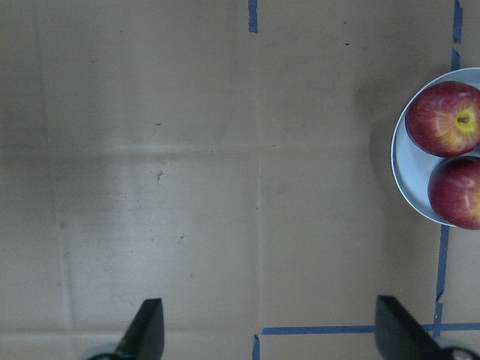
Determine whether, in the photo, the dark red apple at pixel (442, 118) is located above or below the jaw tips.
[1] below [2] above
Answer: [2]
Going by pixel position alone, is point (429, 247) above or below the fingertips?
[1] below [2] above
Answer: [2]
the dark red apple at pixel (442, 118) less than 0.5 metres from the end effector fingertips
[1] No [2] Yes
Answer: [2]
